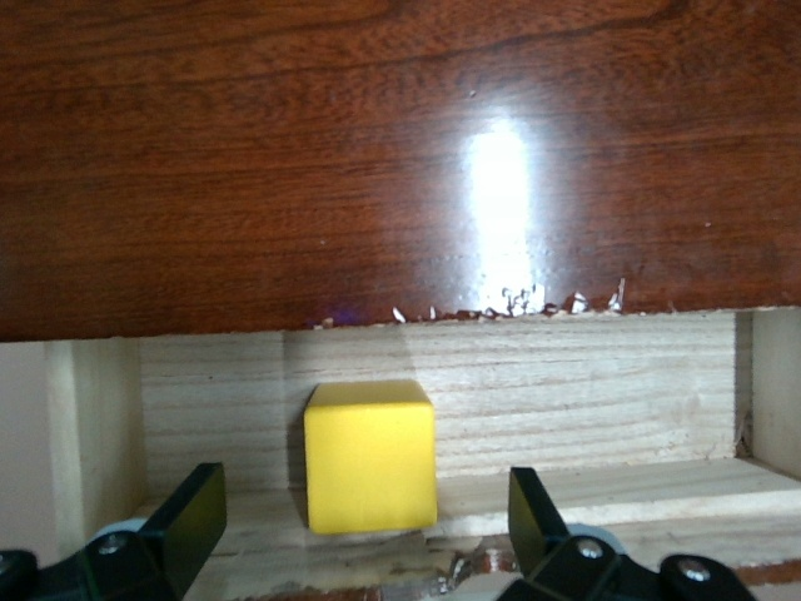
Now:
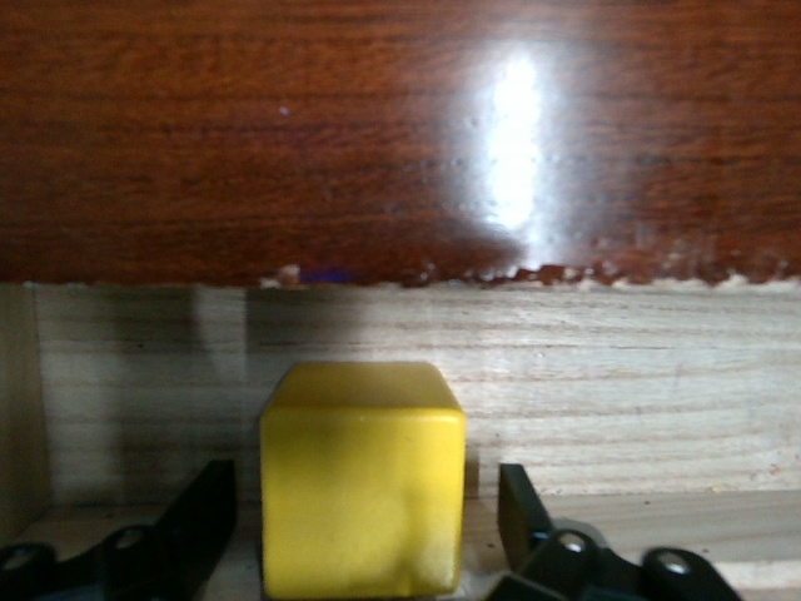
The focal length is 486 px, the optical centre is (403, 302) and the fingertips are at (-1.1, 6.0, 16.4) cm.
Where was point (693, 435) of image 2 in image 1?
[609, 423]
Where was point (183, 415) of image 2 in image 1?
[240, 426]
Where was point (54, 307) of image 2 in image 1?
[151, 354]
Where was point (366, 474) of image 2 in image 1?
[372, 447]
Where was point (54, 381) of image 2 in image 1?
[151, 405]
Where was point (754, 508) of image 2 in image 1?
[654, 473]
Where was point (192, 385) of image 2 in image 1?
[246, 404]
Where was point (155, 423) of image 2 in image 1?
[221, 433]
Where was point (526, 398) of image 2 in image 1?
[484, 402]
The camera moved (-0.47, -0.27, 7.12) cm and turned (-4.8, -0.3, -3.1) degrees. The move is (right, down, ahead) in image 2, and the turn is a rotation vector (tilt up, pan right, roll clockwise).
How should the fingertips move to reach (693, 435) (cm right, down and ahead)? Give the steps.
In image 1: (609, 423)
Lens distortion: small
With the camera's turn undone = (609, 423) rotated by (4.8, 0.3, 3.1) degrees = (603, 392)
Parallax in x = 603 - 693 = -90 px
Pixels from centre = 603 - 403 = 200 px
Depth = (focal length · move right - pixels from centre · move ahead) / parallax = (486 · (-0.47) - 200 · 7.12) / (-90) = (-228.42 - 1424) / (-90) = -1652.42 / (-90) = 18.4 cm
Right of the camera ≈ 11.2 cm
Down from the camera ≈ 5.1 cm
Offset = (right, down, depth) - fingertips = (11.2, 5.1, 18.4) - (-1.1, 6.0, 16.4) = (12.3, -0.9, 2.0) cm
Would the fingertips close on that exact spot? no
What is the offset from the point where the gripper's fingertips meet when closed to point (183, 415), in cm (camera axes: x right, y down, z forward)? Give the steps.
In image 1: (240, 426)
Lens distortion: small
With the camera's turn undone = (240, 426) rotated by (4.8, 0.3, 3.1) degrees = (240, 375)
Parallax in x = 240 - 183 = 57 px
Pixels from centre = 240 - 403 = -163 px
Depth = (focal length · move right - pixels from centre · move ahead) / parallax = (486 · (-0.47) - (-163) · 7.12) / 57 = (-228.42 - (-1160.56)) / 57 = 932.14 / 57 = 16.4 cm
Right of the camera = (x - centre x) · depth / focal length = (183 - 403) · 16.4 / 486 = -7.4 cm
Down from the camera = (y - centre y) · depth / focal length = (415 - 302) · 16.4 / 486 = 3.8 cm
Offset = (right, down, depth) - fingertips = (-7.4, 3.8, 16.4) - (-1.1, 6.0, 16.4) = (-6.3, -2.2, 0.0) cm
Would the fingertips close on that exact spot? no
